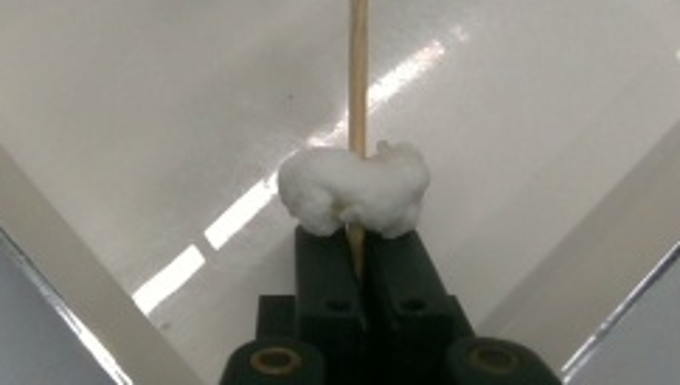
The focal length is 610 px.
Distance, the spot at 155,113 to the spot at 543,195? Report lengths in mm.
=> 79
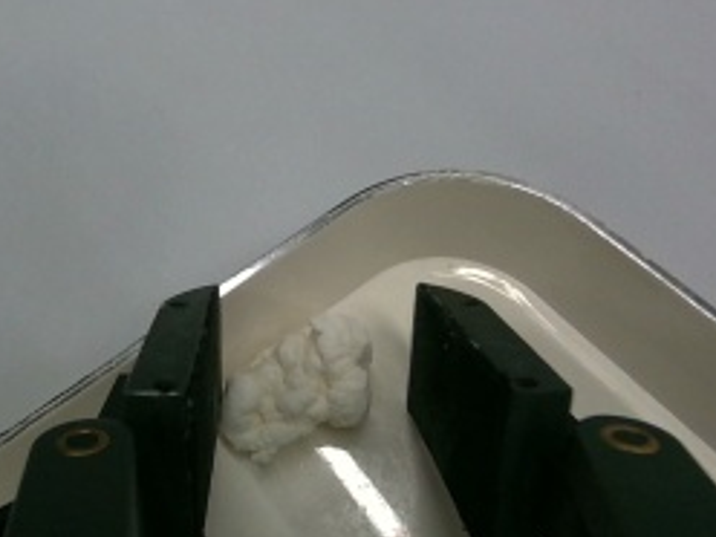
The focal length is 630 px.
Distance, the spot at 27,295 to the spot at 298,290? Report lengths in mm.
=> 61
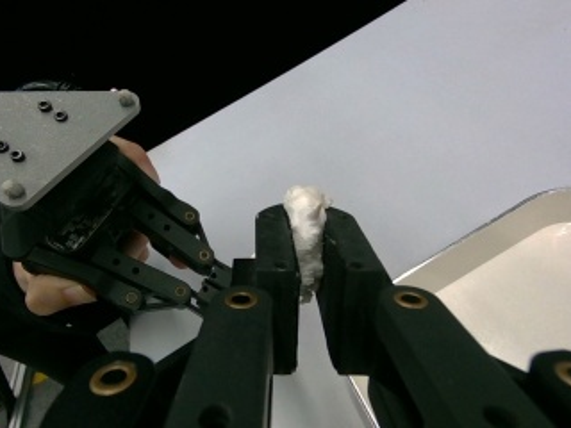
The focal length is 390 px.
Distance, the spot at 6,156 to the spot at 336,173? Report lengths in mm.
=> 221
